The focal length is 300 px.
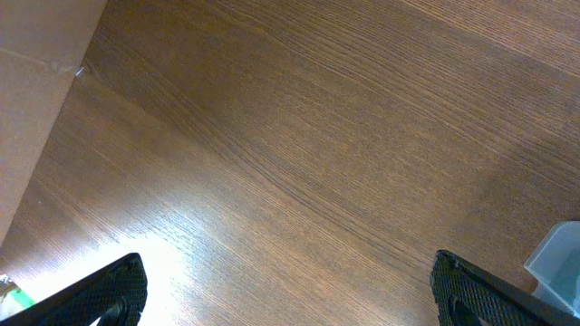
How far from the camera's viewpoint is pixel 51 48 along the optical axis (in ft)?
1.38

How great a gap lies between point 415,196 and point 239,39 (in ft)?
1.00

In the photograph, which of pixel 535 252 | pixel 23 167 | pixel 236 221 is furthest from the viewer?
pixel 23 167

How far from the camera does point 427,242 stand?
1.113 ft

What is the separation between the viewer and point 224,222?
0.40 m

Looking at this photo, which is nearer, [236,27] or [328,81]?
[328,81]

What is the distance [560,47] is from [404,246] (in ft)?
0.89

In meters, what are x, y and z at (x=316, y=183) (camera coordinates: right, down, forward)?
(0.032, 0.024, 0.372)

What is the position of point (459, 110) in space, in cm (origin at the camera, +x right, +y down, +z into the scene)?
(19.0, -6.1, 33.2)

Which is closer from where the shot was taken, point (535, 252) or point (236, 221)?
point (535, 252)

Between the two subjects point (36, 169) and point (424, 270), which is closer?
point (424, 270)

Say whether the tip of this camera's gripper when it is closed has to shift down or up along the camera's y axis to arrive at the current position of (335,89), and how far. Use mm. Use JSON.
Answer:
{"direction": "up", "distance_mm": 127}

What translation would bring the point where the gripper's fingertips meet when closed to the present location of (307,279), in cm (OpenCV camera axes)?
(2.1, 11.3, 27.9)

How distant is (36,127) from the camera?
462mm

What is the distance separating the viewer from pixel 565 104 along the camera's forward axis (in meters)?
0.31

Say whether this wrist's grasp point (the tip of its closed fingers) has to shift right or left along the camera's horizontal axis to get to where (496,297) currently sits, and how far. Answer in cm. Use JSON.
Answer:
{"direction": "right", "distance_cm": 4.8}

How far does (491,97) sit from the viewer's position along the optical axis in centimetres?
32.4

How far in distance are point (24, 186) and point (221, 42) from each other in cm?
42.3

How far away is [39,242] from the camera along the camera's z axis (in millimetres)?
490

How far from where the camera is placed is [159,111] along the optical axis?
432 millimetres

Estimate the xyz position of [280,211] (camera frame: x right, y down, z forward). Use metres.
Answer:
(-0.015, 0.062, 0.384)

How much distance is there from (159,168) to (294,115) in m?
0.22

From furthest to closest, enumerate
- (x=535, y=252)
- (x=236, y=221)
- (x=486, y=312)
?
(x=236, y=221) → (x=535, y=252) → (x=486, y=312)

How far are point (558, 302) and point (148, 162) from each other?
1.719 feet

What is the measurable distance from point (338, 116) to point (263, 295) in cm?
25.4

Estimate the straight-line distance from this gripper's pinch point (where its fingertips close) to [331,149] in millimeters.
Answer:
282

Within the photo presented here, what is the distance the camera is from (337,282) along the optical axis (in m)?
0.36
